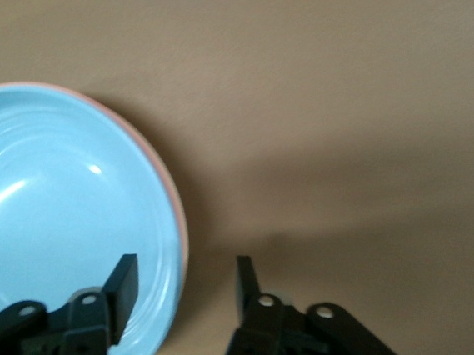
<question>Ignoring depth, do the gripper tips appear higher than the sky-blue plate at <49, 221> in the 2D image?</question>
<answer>no</answer>
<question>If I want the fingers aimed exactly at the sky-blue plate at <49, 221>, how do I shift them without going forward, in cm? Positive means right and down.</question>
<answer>(-10.6, -0.4)</answer>
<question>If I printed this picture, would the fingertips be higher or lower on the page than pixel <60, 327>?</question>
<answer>higher</answer>
